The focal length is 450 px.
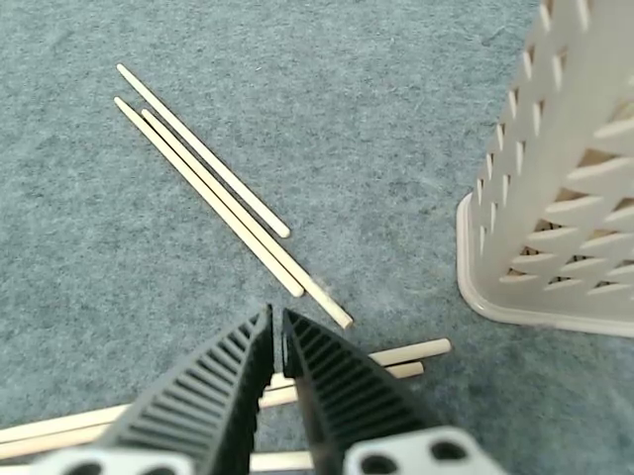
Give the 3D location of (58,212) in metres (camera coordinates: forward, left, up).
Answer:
(0.229, 0.131, 0.014)

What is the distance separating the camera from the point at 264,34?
0.307 m

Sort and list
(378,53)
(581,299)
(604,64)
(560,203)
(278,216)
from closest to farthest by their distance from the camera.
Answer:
(604,64) → (560,203) → (581,299) → (278,216) → (378,53)

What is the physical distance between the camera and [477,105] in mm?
256

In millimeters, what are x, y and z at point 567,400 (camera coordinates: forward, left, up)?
(167, -94, -60)

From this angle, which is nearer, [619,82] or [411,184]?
[619,82]

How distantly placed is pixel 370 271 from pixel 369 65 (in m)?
0.148

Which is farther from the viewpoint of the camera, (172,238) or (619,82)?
(172,238)

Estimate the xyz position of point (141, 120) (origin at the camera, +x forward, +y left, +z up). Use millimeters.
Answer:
(263, 102, 70)

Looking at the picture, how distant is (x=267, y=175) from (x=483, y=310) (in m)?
0.124

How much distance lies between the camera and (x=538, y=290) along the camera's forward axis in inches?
6.94

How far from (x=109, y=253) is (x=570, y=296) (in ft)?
0.659

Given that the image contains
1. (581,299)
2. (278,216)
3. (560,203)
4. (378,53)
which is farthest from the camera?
(378,53)

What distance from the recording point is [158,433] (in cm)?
8.0

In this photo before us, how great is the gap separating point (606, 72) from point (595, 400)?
0.125m

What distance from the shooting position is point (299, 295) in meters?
0.193

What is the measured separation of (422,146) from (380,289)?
0.089 meters

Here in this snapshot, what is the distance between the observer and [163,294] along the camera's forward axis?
0.655ft

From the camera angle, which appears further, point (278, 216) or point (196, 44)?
point (196, 44)

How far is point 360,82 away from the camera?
27.3 cm

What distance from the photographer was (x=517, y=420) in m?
0.164

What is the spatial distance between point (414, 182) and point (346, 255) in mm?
56

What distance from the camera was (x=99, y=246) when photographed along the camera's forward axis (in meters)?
0.215
